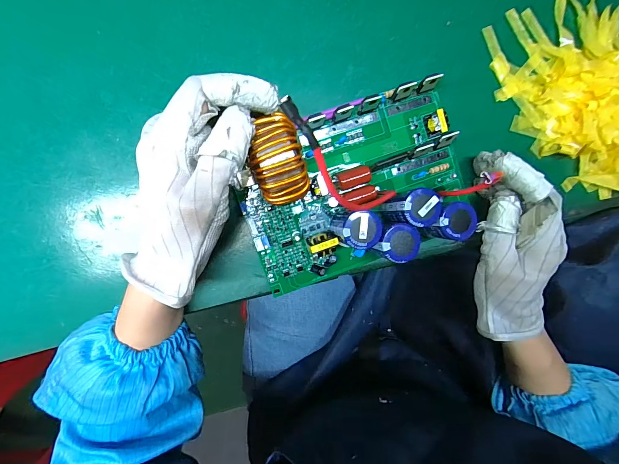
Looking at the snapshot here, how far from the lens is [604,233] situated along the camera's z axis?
1.003 feet

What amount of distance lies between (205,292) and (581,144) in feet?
1.226

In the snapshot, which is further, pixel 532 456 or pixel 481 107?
pixel 481 107

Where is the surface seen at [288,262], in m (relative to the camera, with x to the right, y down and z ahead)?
(-0.018, 0.027, 0.278)

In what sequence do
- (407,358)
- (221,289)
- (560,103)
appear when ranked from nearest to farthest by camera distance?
(221,289) → (560,103) → (407,358)

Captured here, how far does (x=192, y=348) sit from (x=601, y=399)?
36.5cm

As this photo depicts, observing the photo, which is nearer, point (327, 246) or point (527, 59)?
point (327, 246)

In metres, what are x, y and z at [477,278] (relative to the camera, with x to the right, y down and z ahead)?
(0.147, 0.040, 0.280)

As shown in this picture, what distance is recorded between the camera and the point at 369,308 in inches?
15.81

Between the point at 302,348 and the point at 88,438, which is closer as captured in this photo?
the point at 88,438

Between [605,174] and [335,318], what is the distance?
0.322 meters

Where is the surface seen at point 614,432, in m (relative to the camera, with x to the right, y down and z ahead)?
(0.262, 0.173, 0.276)

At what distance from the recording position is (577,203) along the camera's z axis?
32.5 centimetres

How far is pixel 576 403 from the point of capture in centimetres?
28.7

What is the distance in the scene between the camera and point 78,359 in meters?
0.222

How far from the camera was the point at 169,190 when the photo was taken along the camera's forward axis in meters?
0.175

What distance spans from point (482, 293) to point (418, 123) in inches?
6.27

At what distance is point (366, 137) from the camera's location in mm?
280

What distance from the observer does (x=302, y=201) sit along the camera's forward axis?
0.898 ft

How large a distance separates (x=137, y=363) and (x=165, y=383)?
0.082 ft

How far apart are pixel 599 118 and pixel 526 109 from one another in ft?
0.201

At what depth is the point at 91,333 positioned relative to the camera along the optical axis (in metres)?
0.241

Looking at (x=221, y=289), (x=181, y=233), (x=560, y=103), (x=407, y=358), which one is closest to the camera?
(x=181, y=233)
